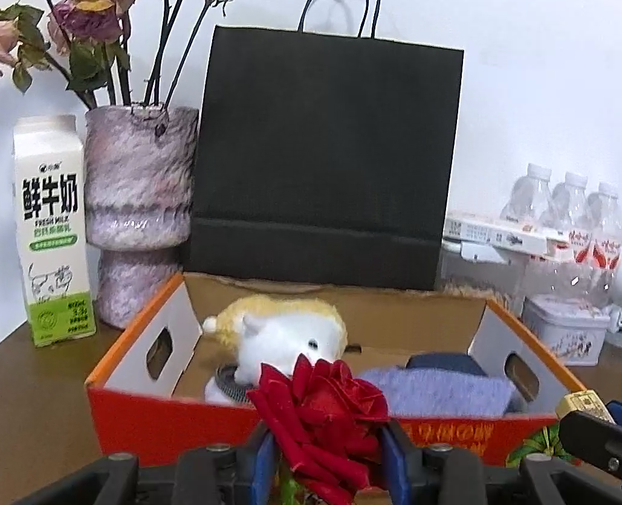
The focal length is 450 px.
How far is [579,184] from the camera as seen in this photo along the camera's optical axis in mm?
523

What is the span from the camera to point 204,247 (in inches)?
17.57

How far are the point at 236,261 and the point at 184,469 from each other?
0.370m

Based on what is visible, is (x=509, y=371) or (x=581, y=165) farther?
(x=581, y=165)

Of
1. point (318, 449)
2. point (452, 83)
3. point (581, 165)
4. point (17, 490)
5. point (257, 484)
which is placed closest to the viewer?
point (257, 484)

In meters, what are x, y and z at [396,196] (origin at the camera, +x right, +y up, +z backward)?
(0.084, 0.057, -0.437)

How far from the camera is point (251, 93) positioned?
0.420 m

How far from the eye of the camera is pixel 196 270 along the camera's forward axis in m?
0.451

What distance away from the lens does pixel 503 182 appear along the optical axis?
0.553m

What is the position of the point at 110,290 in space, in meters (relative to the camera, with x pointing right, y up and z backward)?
(-0.218, -0.036, -0.457)

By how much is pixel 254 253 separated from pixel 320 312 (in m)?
0.149

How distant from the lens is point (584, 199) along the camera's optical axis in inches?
21.32

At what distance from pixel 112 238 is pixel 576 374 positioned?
527 millimetres

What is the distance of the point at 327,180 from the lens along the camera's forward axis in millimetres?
437

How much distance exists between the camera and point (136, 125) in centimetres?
40.4

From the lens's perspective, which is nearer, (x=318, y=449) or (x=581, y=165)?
(x=318, y=449)

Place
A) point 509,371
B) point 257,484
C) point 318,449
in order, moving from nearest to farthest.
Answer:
point 257,484, point 318,449, point 509,371

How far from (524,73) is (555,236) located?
240 millimetres

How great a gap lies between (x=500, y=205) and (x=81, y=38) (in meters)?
0.522

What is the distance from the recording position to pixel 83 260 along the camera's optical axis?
0.423 metres

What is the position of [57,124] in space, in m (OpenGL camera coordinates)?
(-0.260, 0.140, -0.402)

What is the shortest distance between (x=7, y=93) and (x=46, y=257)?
304 millimetres
